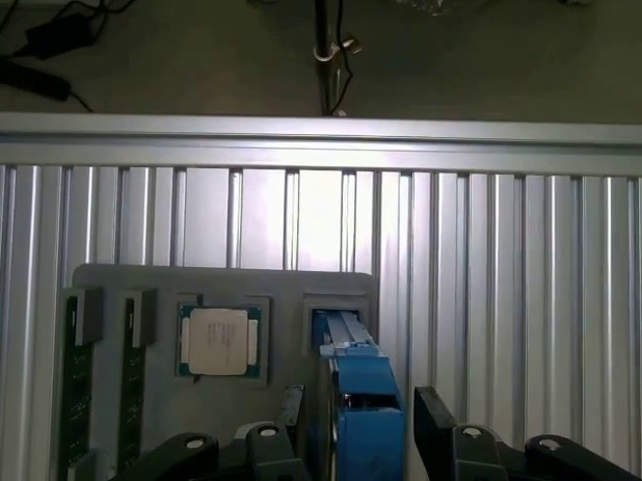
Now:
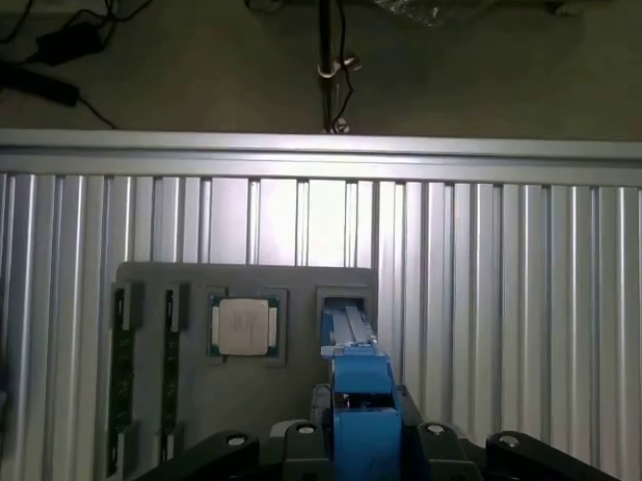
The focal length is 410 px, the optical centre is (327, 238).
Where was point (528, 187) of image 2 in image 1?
[555, 178]
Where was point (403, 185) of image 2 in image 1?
[409, 176]
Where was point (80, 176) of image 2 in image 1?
[34, 166]
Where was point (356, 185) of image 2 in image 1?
[355, 176]
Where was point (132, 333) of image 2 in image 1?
[90, 349]
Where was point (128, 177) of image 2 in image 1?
[89, 167]
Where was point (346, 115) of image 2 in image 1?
[345, 105]
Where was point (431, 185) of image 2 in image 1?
[442, 176]
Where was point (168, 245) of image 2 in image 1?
[136, 246]
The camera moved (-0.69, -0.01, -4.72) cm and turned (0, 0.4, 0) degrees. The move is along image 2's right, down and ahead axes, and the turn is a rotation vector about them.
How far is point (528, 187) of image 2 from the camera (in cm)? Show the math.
Match in image 1: (555, 178)
Lens distortion: small
With the camera's turn undone = (555, 178) rotated by (0, -0.4, 0) degrees = (551, 178)
Parallax in x = 551 − 528 = 23 px
Pixels from centre = 551 − 327 = 224 px
Depth = (focal length × move right − pixels from centre × move ahead) ÷ parallax = (410 × (-0.69) − 224 × (-4.72)) ÷ 23 = (-282.9 − (-1057.28)) ÷ 23 = 774.38 ÷ 23 = 33.7 cm
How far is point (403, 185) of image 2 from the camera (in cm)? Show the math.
Match in image 1: (409, 176)
Lens distortion: small
With the camera's turn undone = (409, 176) rotated by (0, -0.4, 0) degrees = (406, 176)
Parallax in y = 176 − 185 = -9 px, too small to triangulate
Estimated depth ≈ 33.5 cm
